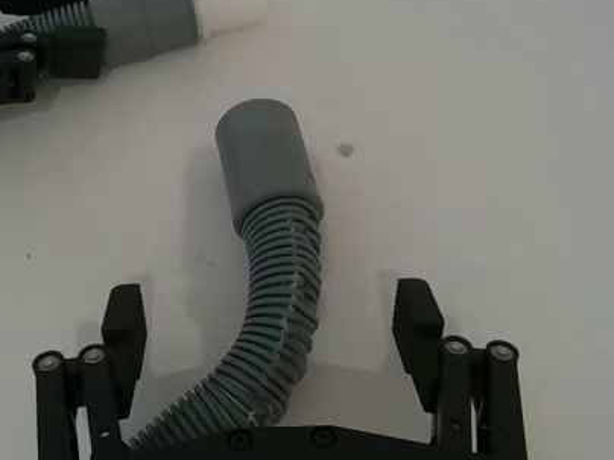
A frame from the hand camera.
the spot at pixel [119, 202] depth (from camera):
18cm
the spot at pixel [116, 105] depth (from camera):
20cm
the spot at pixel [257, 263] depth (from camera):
17cm
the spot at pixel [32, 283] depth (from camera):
17cm
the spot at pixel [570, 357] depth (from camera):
17cm
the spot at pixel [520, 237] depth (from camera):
18cm
